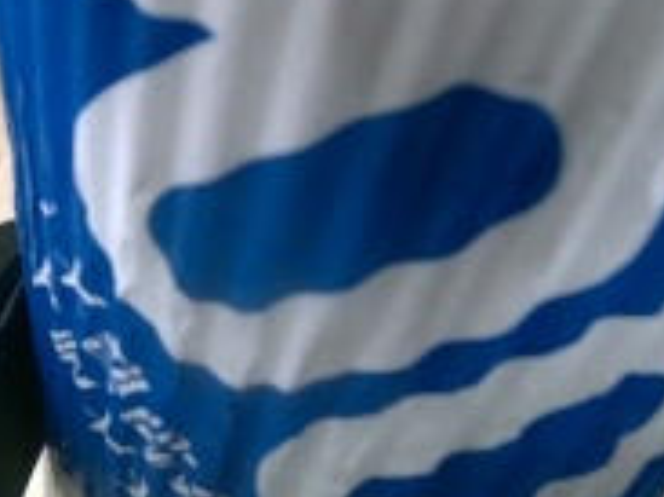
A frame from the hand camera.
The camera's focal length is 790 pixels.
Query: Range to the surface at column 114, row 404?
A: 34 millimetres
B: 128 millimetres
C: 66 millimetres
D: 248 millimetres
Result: C
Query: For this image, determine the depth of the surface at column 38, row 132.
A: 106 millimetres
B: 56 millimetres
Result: B
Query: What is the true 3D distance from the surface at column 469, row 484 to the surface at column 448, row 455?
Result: 4 millimetres
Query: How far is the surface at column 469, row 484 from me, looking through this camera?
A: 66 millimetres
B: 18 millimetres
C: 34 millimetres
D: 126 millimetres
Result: A
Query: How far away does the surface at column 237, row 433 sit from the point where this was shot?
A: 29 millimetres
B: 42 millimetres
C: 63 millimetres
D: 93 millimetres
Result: C
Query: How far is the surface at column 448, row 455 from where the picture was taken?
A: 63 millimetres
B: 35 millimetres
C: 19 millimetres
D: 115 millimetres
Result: A
